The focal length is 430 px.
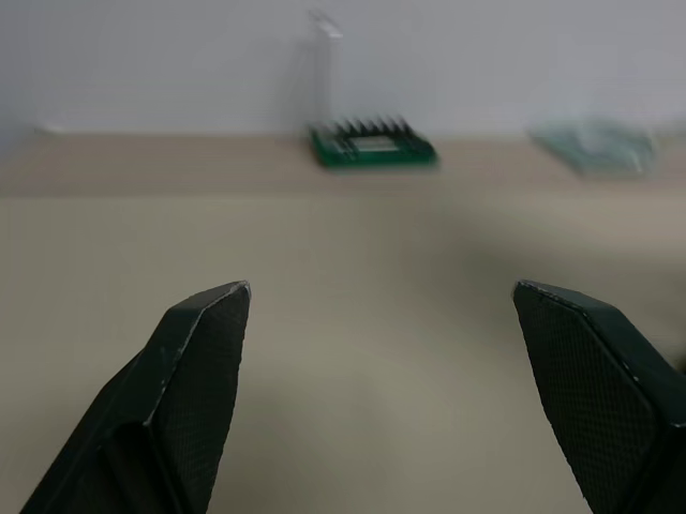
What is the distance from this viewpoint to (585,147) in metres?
0.587

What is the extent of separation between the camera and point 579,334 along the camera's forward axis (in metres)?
0.074

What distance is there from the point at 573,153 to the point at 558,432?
59.1cm

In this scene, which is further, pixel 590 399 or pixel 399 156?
pixel 399 156

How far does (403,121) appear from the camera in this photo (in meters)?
0.615

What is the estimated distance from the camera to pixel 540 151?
60.6 cm

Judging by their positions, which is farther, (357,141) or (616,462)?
(357,141)

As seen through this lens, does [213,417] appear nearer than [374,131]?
Yes

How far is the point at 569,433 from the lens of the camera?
0.255ft

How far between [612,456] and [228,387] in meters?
0.068

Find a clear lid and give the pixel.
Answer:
(602, 147)

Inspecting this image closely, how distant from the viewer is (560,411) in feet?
0.266

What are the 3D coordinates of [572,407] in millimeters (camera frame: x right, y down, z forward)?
(42, 27, 76)

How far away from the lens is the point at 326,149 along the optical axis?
0.505 m

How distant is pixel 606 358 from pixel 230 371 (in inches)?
2.68

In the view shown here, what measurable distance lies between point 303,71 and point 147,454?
0.566 metres

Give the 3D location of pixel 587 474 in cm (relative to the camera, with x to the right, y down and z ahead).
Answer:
(4.2, 3.7, 7.2)

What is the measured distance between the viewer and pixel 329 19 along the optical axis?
0.524 meters
